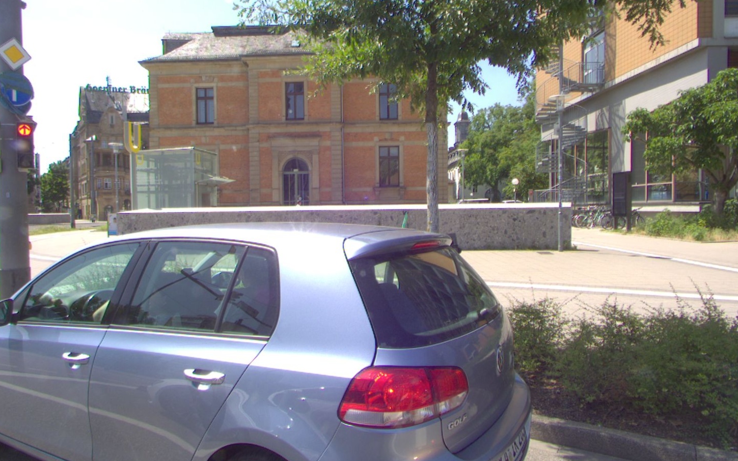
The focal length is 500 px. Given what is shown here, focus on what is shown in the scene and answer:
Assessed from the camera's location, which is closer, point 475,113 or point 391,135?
point 475,113

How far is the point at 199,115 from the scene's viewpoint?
109 feet

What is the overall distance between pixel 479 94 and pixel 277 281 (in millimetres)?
3414

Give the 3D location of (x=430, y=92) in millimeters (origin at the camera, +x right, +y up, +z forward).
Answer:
(572, 1265, 4788)

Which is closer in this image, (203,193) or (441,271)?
(441,271)

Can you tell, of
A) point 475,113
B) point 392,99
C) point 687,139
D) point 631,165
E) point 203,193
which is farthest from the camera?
point 631,165

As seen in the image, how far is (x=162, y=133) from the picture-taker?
107ft

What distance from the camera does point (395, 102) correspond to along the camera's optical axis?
16.0 feet

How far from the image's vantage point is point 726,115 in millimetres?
18186

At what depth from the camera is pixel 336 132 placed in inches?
1269

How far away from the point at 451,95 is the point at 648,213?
80.7 ft

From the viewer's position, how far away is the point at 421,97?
4.90m

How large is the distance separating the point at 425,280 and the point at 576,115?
1346 inches

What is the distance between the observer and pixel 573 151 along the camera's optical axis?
36473mm

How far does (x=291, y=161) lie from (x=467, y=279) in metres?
36.7

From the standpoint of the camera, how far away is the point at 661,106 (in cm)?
2470

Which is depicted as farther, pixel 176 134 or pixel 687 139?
pixel 176 134

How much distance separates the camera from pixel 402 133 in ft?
109

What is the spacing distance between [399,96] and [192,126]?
30.4 m

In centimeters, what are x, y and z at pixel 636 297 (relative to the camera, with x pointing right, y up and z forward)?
(400, -96, 793)

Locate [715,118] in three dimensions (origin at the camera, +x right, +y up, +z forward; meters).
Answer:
(12.03, 3.77, 18.47)

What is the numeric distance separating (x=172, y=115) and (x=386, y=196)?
50.1ft

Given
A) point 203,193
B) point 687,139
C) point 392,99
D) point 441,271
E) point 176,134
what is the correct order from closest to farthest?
point 441,271, point 392,99, point 687,139, point 203,193, point 176,134
